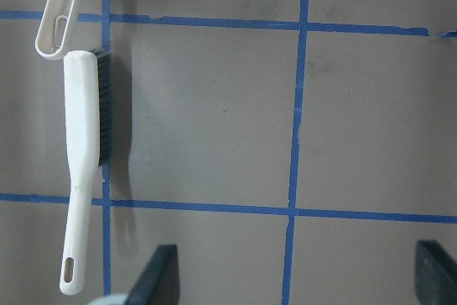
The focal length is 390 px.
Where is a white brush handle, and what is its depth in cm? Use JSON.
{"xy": [82, 112], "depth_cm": 44.0}
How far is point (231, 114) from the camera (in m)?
0.493
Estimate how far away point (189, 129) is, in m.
0.497
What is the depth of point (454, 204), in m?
0.503
